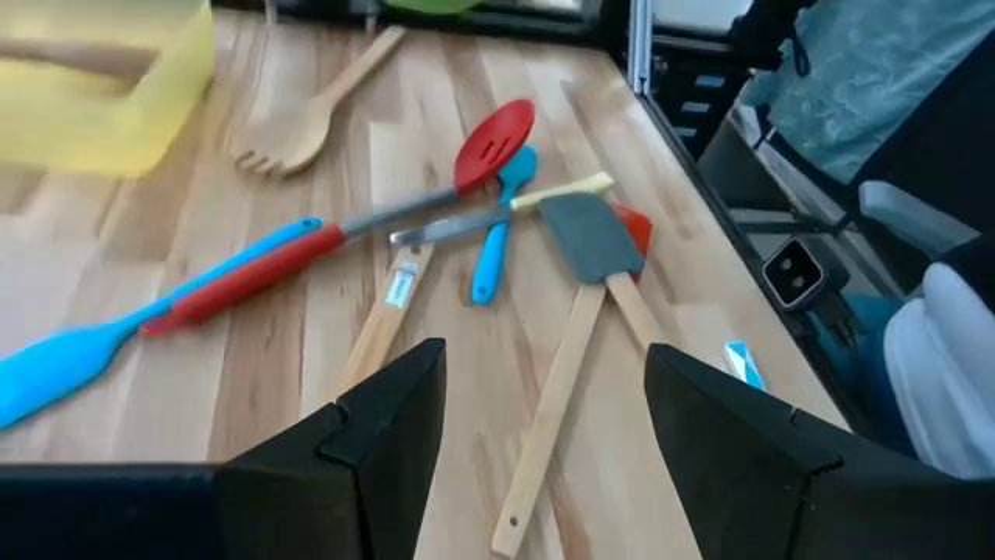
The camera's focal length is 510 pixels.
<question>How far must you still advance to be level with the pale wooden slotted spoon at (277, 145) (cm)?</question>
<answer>The pale wooden slotted spoon at (277, 145): 33.2 centimeters.</answer>
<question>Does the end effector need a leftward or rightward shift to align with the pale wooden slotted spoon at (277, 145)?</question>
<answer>Left, I think.</answer>
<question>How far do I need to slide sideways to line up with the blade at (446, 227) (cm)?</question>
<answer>From here, 5.3 centimeters to the left.</answer>
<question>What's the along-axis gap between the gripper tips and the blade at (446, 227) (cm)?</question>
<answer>Close to 28.2 centimeters.</answer>
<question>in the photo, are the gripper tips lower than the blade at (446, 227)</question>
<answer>Yes.</answer>
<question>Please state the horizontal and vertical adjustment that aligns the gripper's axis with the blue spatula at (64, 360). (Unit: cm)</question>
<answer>Shift 24.6 centimeters to the left and 7.4 centimeters down.</answer>
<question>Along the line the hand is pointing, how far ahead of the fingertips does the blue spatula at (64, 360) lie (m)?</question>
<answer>Estimated 0.141 meters.</answer>
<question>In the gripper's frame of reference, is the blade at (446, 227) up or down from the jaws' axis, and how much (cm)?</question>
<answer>The up/down offset of the blade at (446, 227) from the tool axis, in the gripper frame, is 3.5 centimeters down.</answer>
